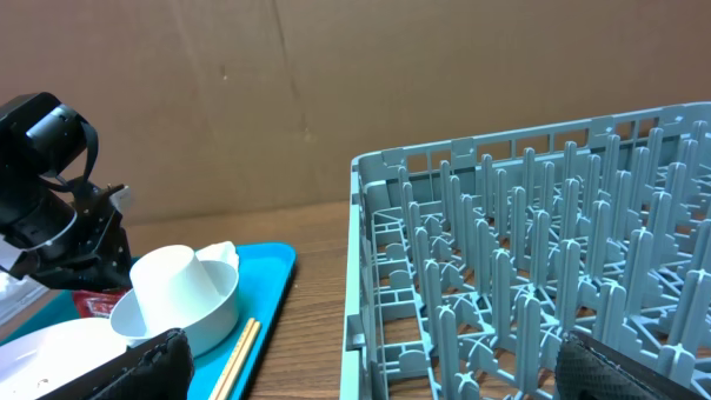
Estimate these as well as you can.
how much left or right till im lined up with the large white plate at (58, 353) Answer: Left by 0.310 m
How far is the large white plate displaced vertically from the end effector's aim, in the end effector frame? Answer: Down by 0.211 m
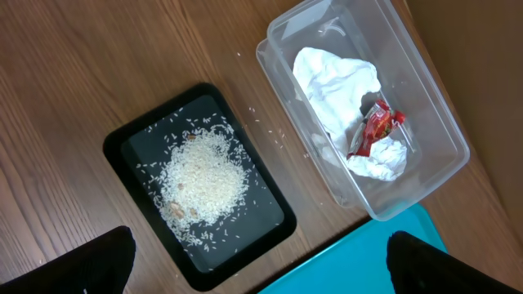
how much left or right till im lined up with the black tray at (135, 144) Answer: Left by 0.198 m
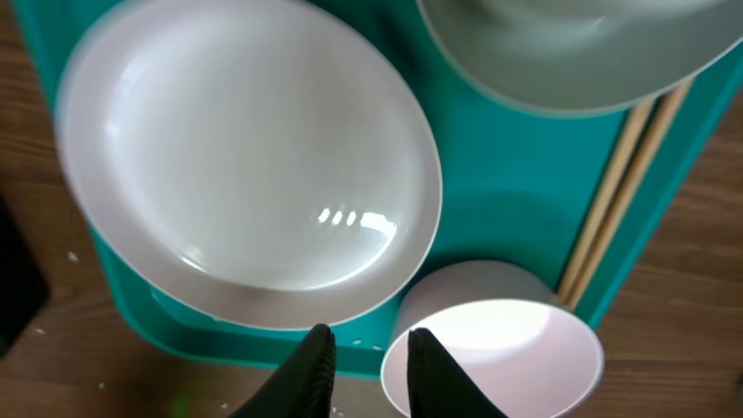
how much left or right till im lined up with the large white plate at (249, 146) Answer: Left by 0.060 m
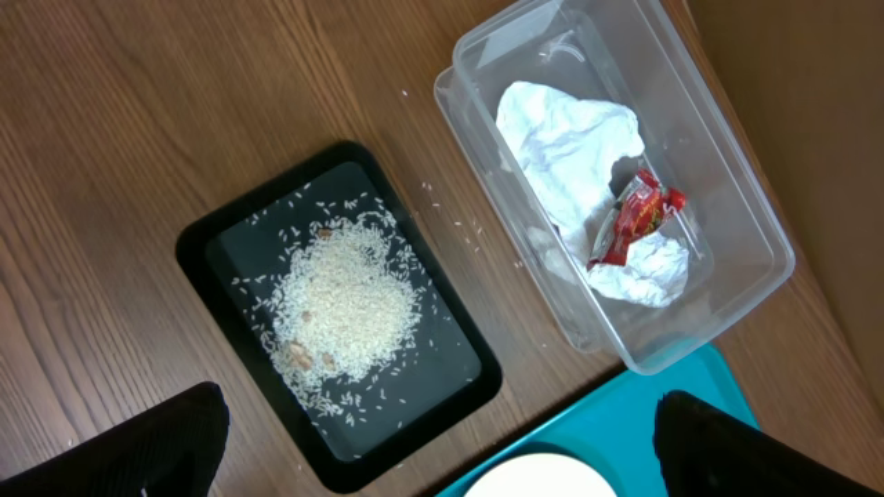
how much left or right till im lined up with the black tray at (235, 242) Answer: Left by 0.191 m
